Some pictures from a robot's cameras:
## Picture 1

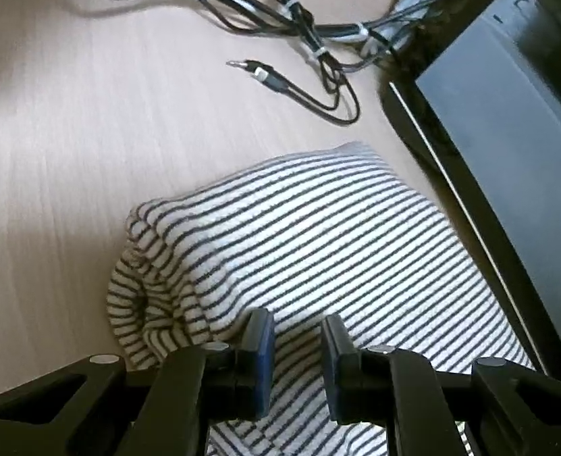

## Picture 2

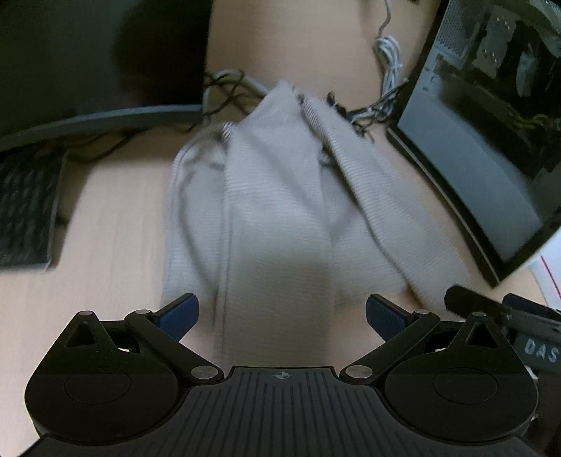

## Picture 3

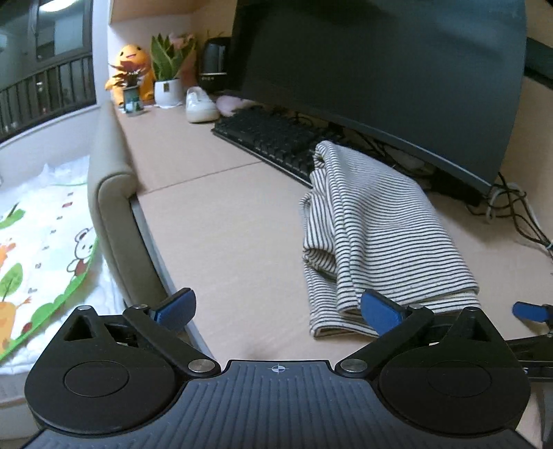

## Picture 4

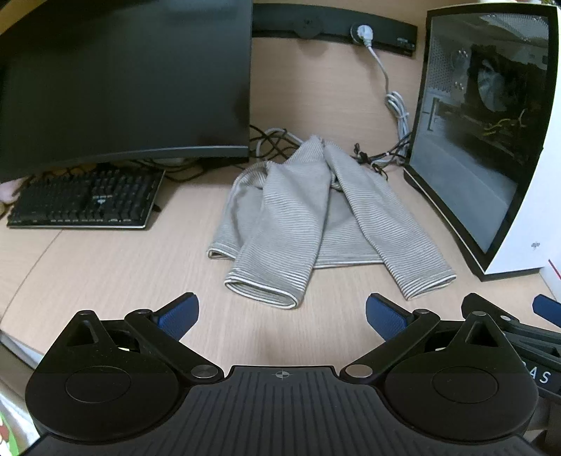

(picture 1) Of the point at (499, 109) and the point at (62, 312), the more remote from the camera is the point at (499, 109).
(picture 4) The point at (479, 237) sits 12.9 inches from the camera.
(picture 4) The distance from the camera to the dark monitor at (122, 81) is 12.9 inches.
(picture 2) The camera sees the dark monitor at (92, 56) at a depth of 5.5 inches.
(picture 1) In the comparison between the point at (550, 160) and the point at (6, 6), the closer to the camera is the point at (6, 6).
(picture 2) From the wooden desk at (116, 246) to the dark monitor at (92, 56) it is 7.2 inches.
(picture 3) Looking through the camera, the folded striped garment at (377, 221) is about 8.7 inches away.
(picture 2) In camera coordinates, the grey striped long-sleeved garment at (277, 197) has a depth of 10.4 inches.
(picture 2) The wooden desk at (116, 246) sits 9.0 inches from the camera.
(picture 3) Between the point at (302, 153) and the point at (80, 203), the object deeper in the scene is the point at (80, 203).
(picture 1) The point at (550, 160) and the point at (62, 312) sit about 12.8 inches from each other.
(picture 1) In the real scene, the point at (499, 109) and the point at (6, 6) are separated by 13.8 inches, point to point.
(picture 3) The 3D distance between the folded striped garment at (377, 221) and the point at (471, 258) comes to 7.8 inches.
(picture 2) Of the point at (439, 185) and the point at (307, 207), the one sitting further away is the point at (439, 185).
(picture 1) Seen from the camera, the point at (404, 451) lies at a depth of 2.6 inches.
